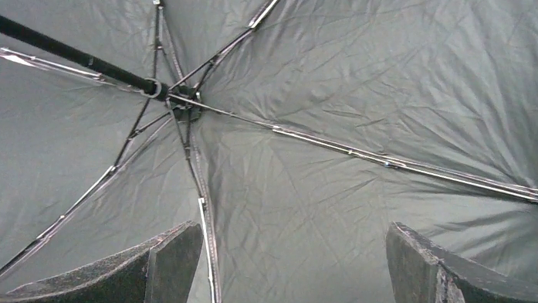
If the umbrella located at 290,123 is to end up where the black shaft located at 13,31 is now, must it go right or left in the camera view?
Left
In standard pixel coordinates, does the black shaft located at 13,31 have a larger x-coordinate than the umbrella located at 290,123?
No
